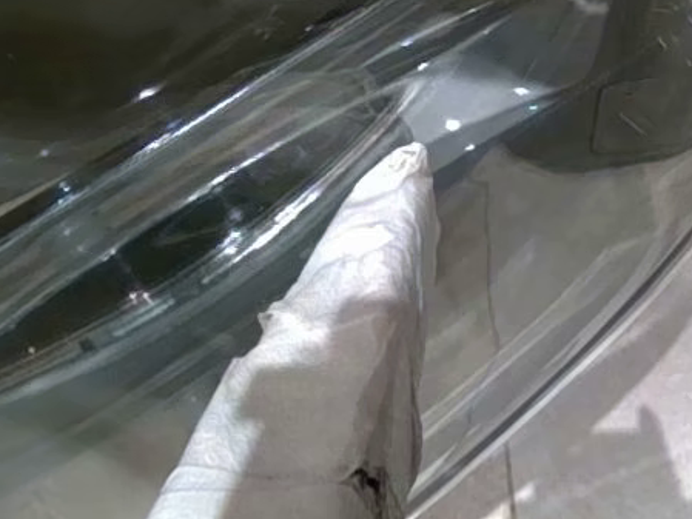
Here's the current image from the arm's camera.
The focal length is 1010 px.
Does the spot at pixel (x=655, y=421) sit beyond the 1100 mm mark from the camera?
No
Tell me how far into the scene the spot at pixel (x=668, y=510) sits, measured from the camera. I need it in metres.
Roughly 0.698 m.
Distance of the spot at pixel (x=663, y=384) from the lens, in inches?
I'd estimate 28.7 in.
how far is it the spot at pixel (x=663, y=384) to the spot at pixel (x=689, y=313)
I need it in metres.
Around 0.060 m.
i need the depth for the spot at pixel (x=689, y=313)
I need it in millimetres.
It's 740 mm away.
